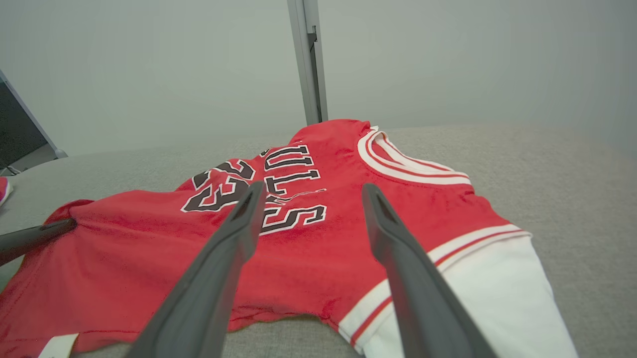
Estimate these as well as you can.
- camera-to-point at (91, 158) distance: 46 cm.
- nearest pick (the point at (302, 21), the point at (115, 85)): The point at (302, 21).
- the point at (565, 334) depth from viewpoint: 13 cm.
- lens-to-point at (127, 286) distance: 19 cm.
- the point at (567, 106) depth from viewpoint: 57 cm.
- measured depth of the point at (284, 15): 56 cm.
